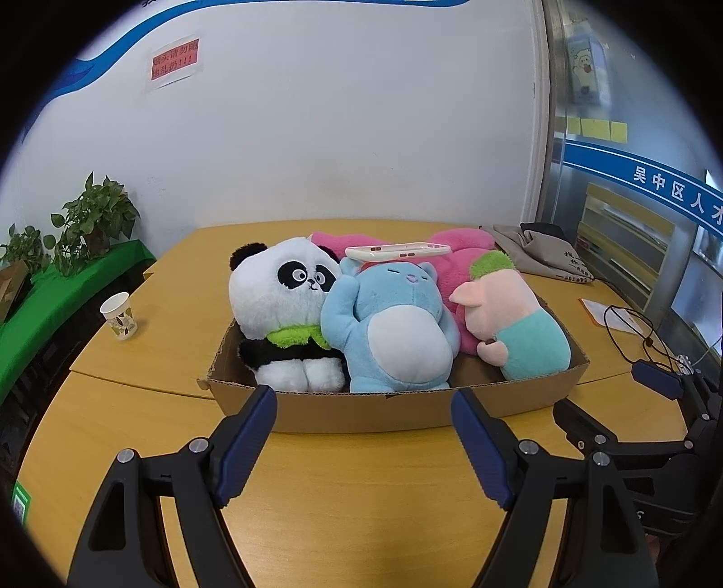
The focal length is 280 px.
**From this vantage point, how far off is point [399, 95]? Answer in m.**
roughly 0.698 meters

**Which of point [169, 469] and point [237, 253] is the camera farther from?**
point [237, 253]

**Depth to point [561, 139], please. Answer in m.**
roughly 0.710 meters

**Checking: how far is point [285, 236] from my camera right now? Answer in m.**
roughly 0.790 meters

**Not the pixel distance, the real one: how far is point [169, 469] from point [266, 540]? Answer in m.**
roughly 0.198 meters

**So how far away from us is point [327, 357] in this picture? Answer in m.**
roughly 0.308 meters

